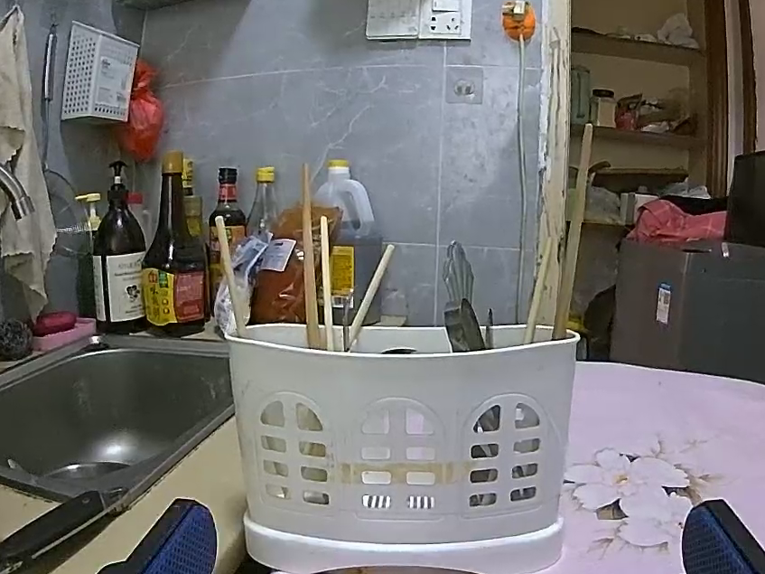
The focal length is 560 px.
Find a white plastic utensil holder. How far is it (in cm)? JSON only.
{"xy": [428, 456], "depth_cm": 26.6}
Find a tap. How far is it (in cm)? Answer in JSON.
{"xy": [22, 203], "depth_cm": 40.7}
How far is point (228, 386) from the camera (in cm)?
67.6
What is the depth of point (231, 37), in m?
0.819
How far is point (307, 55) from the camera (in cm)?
81.9
